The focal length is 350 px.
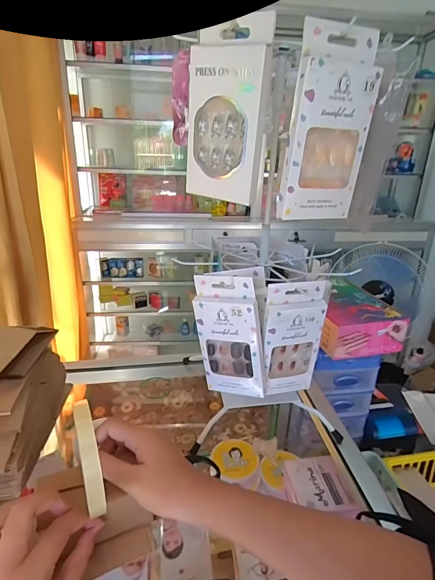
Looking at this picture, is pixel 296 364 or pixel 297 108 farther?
pixel 296 364

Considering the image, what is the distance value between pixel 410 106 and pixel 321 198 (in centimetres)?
213.2

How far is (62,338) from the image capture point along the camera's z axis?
1.567 meters

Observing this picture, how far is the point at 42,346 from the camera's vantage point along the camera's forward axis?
1.561 ft

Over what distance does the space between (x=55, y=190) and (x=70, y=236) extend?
0.224 meters

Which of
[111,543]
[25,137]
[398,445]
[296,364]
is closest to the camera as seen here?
[111,543]

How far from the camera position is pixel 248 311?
1.162ft

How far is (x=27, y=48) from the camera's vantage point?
3.728 ft

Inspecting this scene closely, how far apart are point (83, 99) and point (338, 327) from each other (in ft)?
6.230

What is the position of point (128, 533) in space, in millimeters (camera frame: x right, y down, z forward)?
(-87, 237, 342)

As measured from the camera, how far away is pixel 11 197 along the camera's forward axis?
3.477 ft

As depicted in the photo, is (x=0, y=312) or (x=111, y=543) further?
(x=0, y=312)

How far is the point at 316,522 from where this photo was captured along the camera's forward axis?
298 millimetres

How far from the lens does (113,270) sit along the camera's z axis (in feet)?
6.062

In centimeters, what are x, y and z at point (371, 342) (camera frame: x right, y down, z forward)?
(26.3, 9.0, 60.2)

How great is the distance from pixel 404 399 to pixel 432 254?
1.560 metres

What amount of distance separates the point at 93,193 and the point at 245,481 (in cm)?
181.8

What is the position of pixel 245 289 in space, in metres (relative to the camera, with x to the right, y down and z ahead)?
(0.029, 0.000, 0.359)

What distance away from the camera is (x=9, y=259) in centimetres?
106.4

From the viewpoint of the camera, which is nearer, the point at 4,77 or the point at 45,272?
the point at 4,77

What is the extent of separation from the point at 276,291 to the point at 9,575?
1.035ft

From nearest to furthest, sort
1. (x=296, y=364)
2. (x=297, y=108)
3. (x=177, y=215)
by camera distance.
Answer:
(x=297, y=108), (x=296, y=364), (x=177, y=215)

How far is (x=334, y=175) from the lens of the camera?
302 mm
